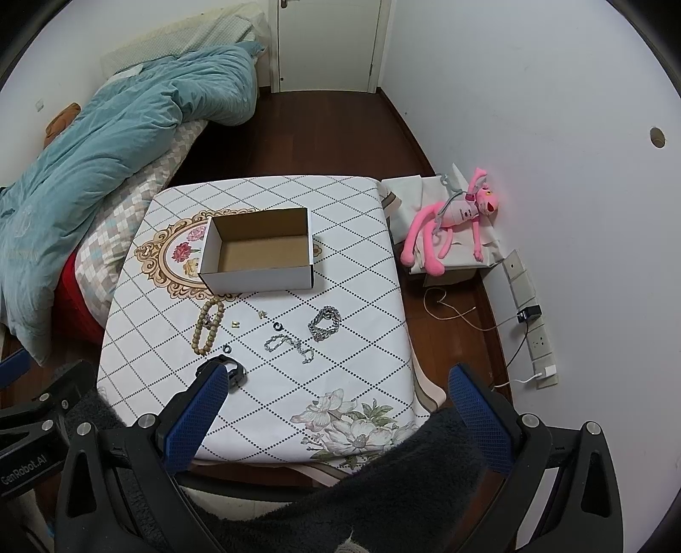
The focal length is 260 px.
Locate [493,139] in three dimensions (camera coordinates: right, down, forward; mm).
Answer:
(539, -522, 687)

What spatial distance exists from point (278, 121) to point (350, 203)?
4.722 feet

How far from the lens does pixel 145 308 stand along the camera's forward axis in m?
0.39

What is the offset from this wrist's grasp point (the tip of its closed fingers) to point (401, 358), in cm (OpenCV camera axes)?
(9.6, 7.1, 26.1)

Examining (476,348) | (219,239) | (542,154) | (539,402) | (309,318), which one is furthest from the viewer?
(476,348)

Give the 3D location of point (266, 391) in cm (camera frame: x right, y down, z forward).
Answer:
(-10.6, 15.0, 35.5)

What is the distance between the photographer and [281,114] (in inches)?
62.01

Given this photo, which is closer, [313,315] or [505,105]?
[313,315]

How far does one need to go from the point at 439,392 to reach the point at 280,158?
53.26 inches

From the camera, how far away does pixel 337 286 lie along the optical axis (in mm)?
445

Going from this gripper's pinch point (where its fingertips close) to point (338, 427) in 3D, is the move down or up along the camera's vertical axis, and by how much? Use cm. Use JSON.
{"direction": "down", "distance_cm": 16.1}

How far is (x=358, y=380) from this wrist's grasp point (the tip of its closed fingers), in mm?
266

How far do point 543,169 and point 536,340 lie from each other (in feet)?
1.63

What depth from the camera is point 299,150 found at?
1.34 meters

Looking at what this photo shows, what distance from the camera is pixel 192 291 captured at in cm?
41.9

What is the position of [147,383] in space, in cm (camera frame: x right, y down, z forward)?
(-32.1, 15.9, 33.3)

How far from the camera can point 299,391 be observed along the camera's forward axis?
0.36 m

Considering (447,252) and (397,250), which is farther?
(397,250)

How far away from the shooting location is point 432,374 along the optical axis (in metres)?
0.81

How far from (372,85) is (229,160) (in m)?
1.53

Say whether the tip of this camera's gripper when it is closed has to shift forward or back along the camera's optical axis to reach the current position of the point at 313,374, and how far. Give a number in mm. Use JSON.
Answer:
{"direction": "forward", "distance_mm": 244}

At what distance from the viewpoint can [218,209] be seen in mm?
513

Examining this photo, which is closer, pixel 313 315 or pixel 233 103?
pixel 313 315

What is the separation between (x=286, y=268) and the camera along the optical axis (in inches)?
14.85

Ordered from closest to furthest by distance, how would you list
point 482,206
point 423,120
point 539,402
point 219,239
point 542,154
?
1. point 219,239
2. point 542,154
3. point 539,402
4. point 482,206
5. point 423,120

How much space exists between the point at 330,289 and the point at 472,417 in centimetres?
36.7

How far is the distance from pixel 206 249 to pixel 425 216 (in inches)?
28.40
